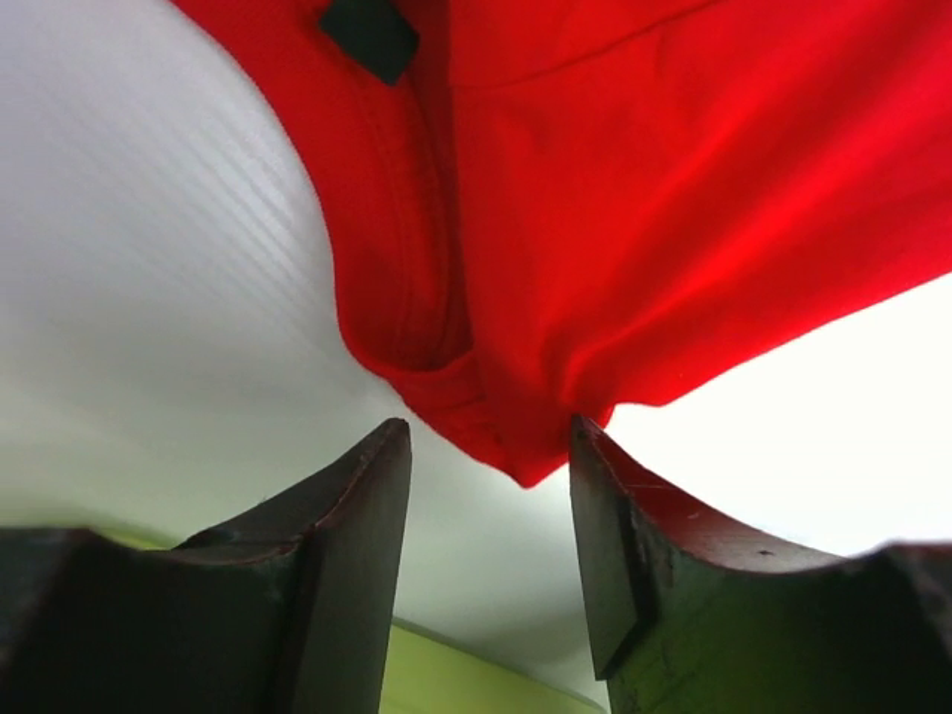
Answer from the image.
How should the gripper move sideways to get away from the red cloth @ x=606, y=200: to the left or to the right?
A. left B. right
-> A.
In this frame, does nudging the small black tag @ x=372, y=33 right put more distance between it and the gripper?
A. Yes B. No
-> B.
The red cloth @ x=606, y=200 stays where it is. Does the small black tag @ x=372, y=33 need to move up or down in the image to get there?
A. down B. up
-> A.
